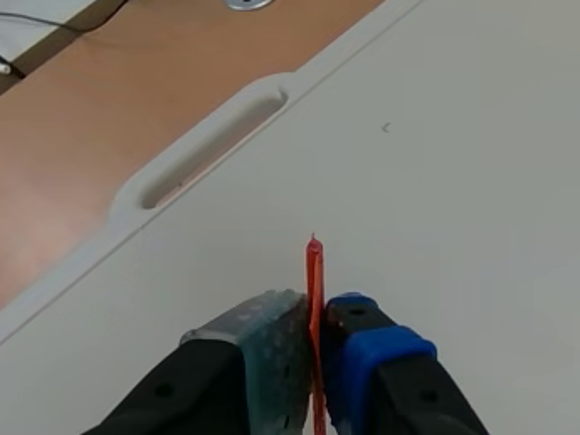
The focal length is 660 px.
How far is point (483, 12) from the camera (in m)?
0.394
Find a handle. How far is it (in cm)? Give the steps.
Location: (259, 101)
Endpoints: (116, 215), (292, 77)
Apparent span = √((292 − 116)² + (215 − 77)²) = 224 px
Physical span ≈ 13.0 cm
Distance = focal length × physical span ÷ apparent span = 660 × 13.0 ÷ 224 = 38.3 cm
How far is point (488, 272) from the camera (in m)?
0.321
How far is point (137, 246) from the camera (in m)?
0.354
